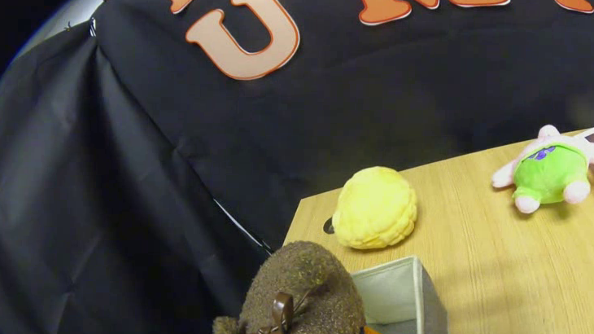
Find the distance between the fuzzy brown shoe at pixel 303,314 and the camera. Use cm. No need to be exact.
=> Around 11 cm
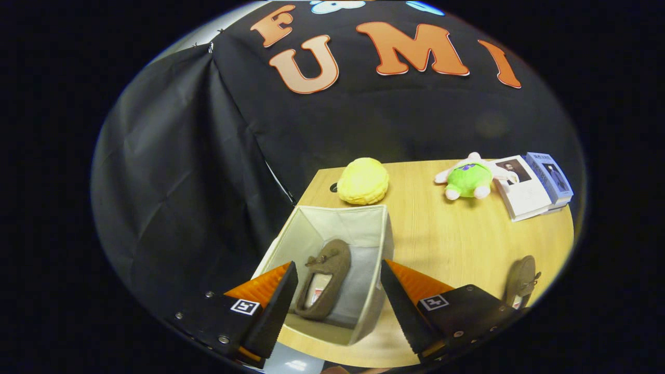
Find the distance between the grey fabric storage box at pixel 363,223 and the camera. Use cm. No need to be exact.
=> Around 32 cm
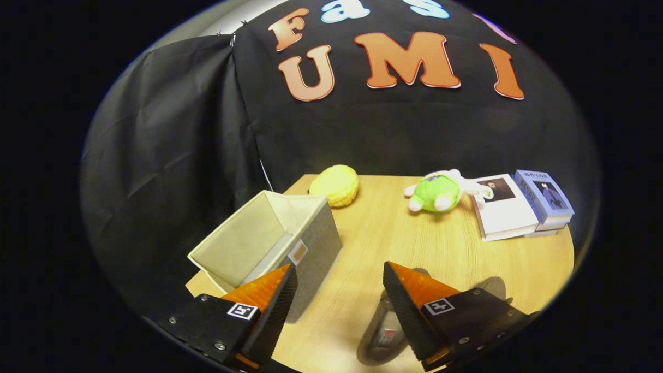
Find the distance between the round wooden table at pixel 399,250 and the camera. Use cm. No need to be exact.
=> Around 35 cm
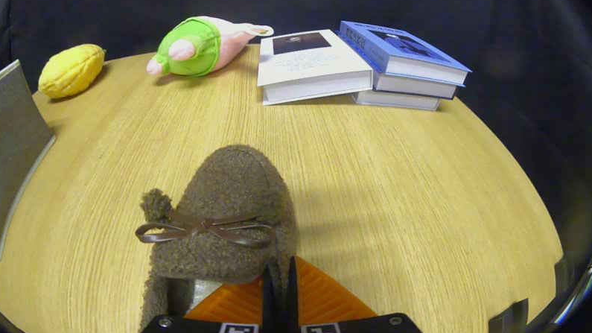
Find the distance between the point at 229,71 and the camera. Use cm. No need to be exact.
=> Around 41 cm
